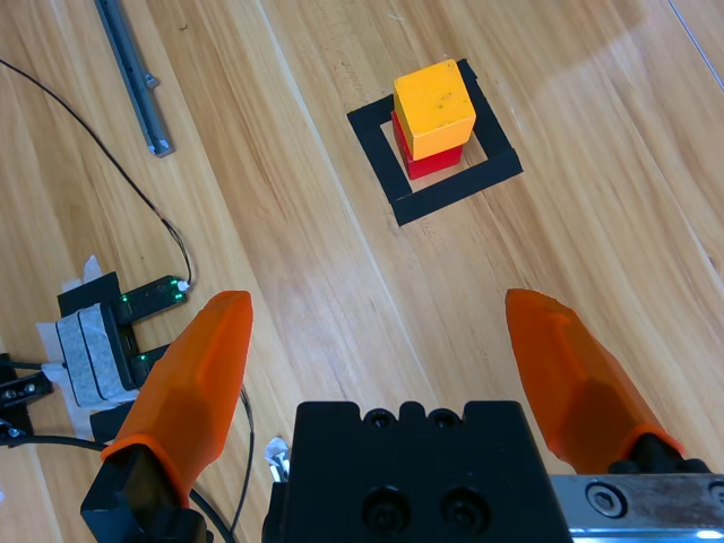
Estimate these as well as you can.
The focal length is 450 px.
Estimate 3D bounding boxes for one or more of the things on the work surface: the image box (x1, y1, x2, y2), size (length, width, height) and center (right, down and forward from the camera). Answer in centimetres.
- black electronic device: [57, 273, 189, 407], [11.2, 10.2, 2.0], [-18.5, 4.3, 34.9] cm

